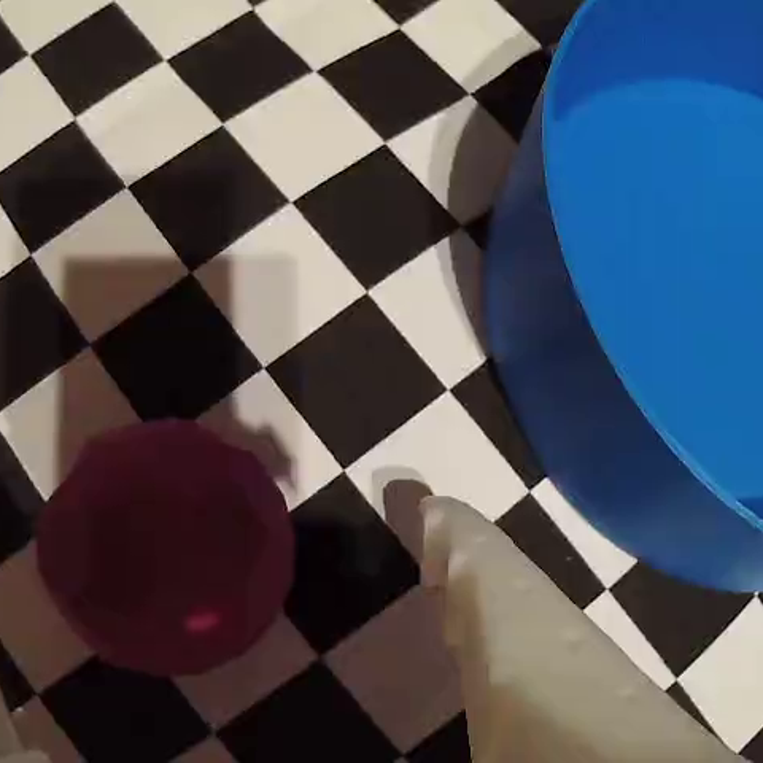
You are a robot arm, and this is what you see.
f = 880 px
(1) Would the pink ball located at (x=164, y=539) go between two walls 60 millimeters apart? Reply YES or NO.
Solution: YES.
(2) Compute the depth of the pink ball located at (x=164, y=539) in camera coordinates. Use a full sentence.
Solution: The estimated depth of the pink ball located at (x=164, y=539) from the camera is 99 millimeters.
